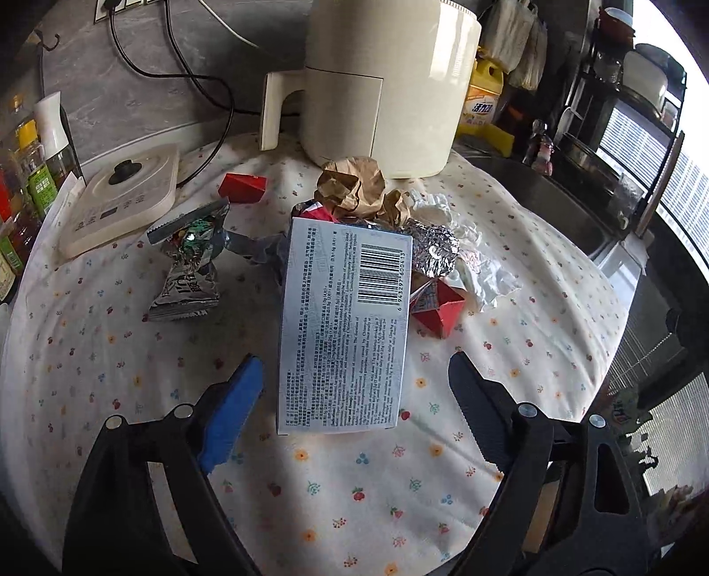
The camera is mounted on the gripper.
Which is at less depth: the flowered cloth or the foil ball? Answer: the flowered cloth
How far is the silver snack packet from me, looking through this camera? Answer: about 167 millimetres
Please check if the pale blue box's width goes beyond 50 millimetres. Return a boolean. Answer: true
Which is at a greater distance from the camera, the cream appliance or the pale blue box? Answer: the cream appliance
